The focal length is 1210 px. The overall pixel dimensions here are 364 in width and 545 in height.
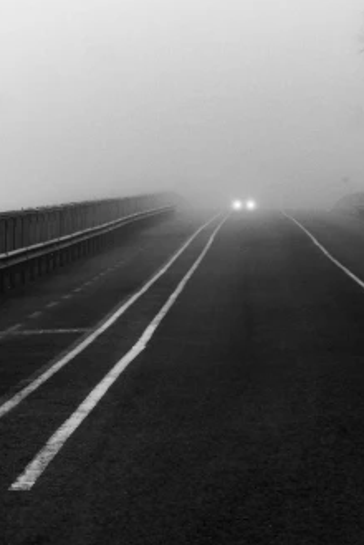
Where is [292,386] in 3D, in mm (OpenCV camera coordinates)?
(1113, 1153, 12339)

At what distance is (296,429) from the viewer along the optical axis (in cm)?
1024

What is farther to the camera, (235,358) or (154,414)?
(235,358)

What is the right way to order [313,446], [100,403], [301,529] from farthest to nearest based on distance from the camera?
[100,403] > [313,446] > [301,529]

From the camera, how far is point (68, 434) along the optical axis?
1024 cm

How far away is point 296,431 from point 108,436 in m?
1.56

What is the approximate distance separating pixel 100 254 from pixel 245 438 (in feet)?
85.8

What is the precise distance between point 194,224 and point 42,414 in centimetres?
4463

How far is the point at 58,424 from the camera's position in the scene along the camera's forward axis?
10655mm

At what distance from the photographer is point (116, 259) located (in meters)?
33.4

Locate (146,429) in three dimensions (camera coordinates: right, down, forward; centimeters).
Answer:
(-30, 132, 1039)

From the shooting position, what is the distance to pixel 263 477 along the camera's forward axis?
28.4 feet

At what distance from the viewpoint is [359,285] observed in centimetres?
2356

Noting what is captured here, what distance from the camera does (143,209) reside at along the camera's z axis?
5981cm

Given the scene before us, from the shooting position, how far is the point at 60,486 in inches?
336

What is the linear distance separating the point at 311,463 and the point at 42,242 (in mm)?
19602

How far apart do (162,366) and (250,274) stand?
514 inches

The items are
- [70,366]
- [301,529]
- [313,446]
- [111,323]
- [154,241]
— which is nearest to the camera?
[301,529]

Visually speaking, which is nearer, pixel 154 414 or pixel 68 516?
pixel 68 516

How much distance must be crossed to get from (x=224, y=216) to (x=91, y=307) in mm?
46228

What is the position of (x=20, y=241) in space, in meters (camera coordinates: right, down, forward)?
(-3.60, -0.71, 27.48)

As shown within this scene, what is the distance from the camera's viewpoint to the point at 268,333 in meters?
16.6

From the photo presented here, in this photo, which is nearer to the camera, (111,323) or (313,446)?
(313,446)
